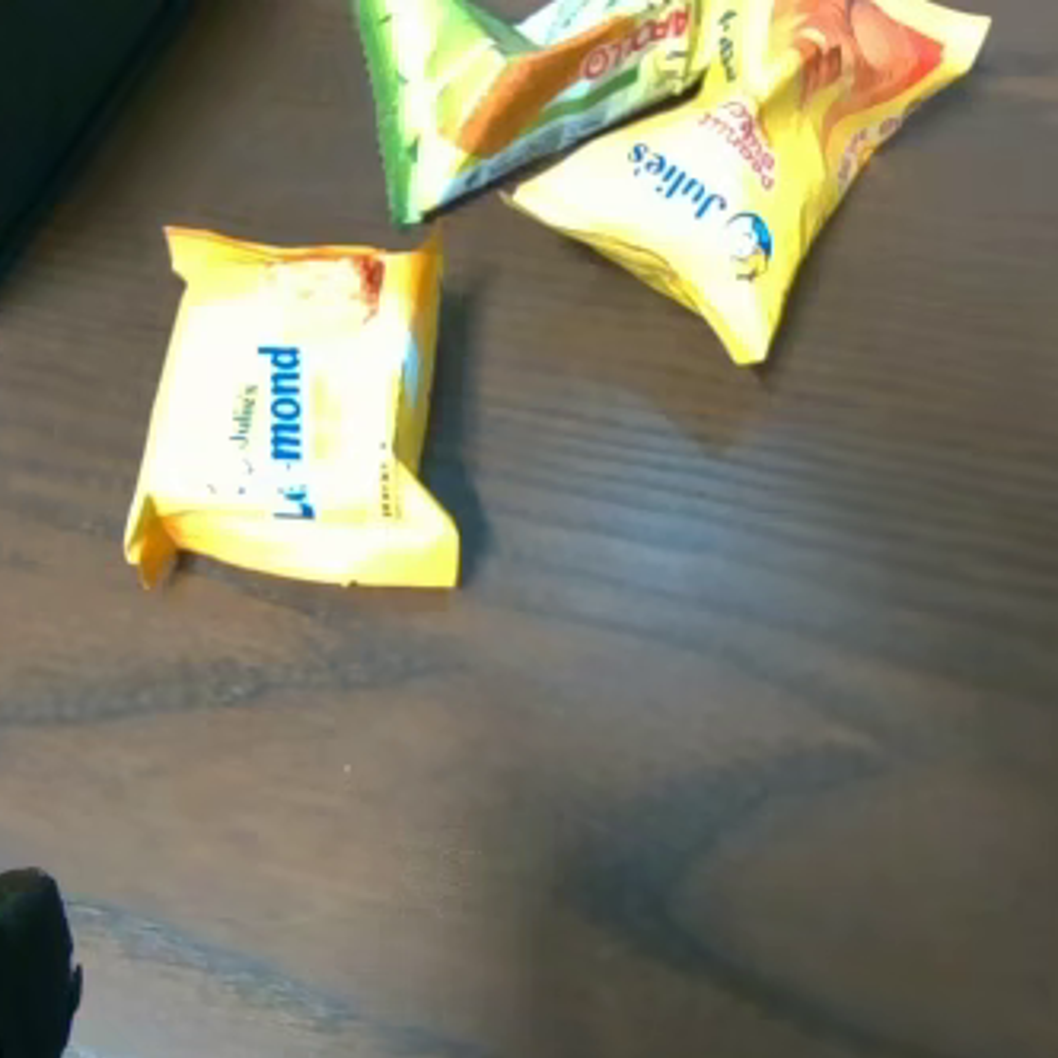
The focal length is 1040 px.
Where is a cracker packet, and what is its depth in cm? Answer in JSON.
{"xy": [495, 90], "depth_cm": 22.7}
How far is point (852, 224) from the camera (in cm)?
24.7
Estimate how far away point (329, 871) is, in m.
0.177
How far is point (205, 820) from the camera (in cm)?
18.1
